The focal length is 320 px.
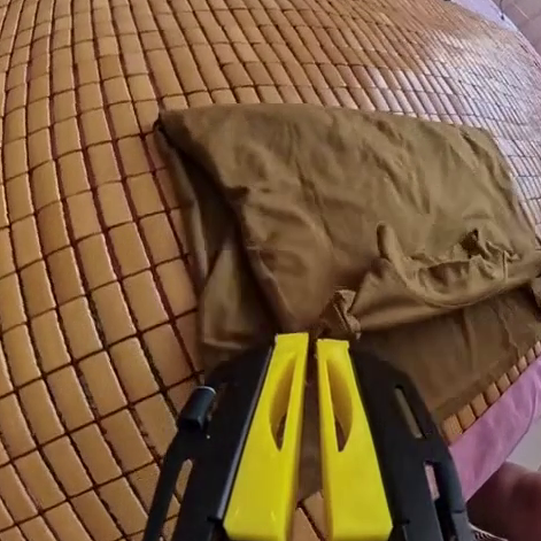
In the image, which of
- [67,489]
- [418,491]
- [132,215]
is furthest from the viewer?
[132,215]

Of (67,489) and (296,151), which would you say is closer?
(67,489)

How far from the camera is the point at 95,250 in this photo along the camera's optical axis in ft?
0.614

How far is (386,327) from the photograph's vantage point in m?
0.206

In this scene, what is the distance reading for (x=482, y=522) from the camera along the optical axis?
311mm

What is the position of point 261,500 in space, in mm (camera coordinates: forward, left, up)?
(58, 3, -49)

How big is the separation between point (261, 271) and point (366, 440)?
0.135 m

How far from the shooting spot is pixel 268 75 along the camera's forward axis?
27.9 centimetres

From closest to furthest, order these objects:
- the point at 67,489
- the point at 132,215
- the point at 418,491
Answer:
the point at 418,491
the point at 67,489
the point at 132,215

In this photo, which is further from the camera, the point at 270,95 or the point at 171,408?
the point at 270,95

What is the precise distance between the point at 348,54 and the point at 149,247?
31.1 centimetres

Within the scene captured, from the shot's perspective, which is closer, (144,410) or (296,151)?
(144,410)

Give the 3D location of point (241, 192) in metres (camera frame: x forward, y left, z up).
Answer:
(0.210, 0.019, 0.051)

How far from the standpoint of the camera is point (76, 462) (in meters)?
0.144

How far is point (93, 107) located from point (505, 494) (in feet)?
2.118

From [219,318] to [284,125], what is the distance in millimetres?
153

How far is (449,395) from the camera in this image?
0.714 feet

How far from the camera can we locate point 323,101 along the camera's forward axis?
0.944ft

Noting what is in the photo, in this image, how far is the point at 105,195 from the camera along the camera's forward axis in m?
0.200

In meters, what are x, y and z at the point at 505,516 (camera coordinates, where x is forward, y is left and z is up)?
(0.277, -0.323, -0.330)

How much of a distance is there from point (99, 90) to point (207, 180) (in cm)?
13.1

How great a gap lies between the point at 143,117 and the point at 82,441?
22.2cm

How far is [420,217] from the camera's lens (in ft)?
0.849
